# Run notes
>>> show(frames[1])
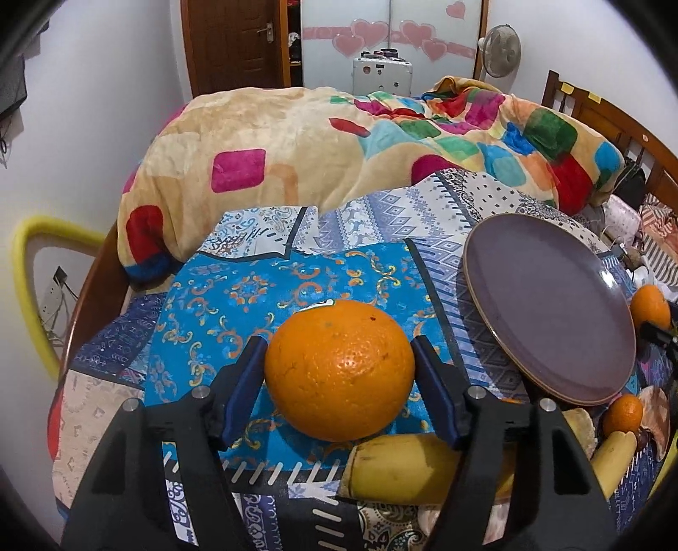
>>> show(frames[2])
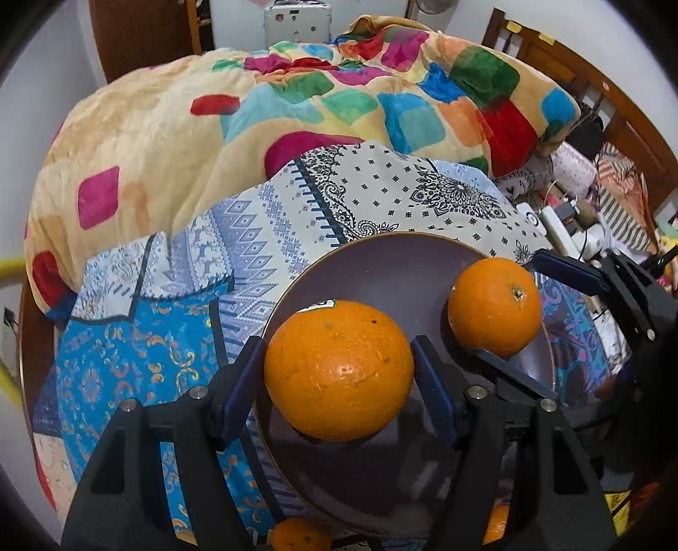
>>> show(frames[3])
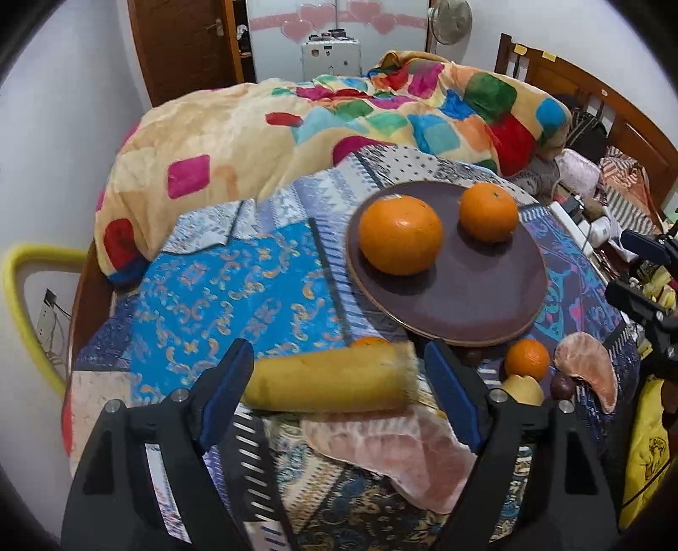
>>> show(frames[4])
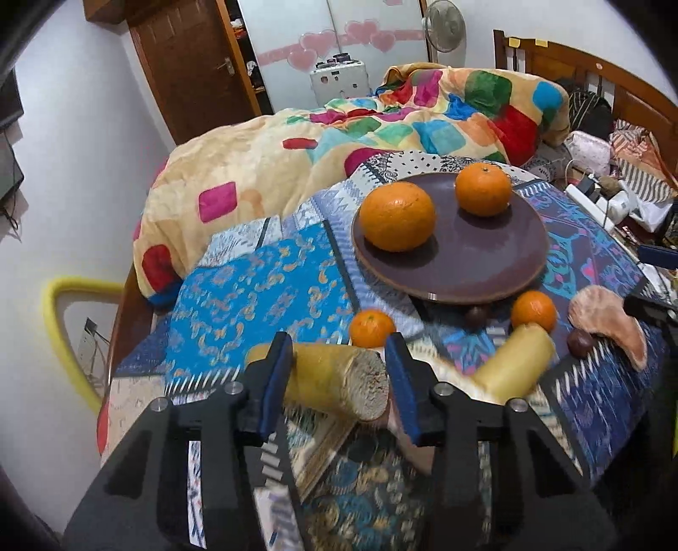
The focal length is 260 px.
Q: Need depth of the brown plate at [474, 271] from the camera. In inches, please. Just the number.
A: 7.8
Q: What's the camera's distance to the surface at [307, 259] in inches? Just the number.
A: 10.5
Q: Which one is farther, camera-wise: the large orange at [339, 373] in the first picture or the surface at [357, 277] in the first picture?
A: surface at [357, 277] in the first picture
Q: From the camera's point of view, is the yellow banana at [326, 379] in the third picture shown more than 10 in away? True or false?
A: false
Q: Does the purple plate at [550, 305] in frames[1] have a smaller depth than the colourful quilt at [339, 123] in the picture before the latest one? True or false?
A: true
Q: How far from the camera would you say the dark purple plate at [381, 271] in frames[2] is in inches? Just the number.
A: 6.6
